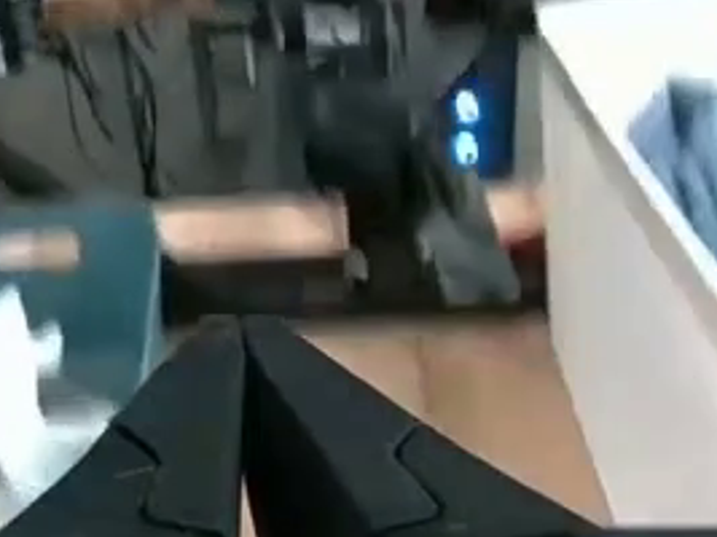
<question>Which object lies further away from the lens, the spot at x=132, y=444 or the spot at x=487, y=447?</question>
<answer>the spot at x=487, y=447</answer>
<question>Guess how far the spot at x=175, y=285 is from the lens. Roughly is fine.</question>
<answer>637 millimetres</answer>
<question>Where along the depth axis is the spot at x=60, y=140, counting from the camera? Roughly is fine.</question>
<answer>2619 millimetres</answer>
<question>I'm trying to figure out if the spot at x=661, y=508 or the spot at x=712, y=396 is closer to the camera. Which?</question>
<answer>the spot at x=712, y=396</answer>
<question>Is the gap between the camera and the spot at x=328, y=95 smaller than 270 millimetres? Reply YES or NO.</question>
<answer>NO</answer>
